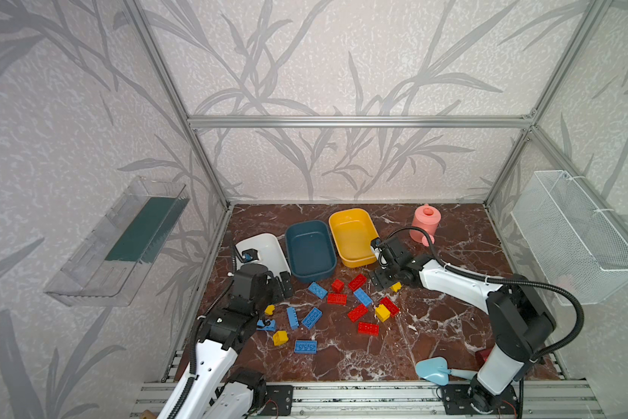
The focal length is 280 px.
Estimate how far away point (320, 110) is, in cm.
95.4
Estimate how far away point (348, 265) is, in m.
1.01
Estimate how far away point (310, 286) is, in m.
0.97
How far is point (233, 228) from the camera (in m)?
1.16
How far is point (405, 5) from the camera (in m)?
0.73
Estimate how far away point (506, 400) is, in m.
0.74
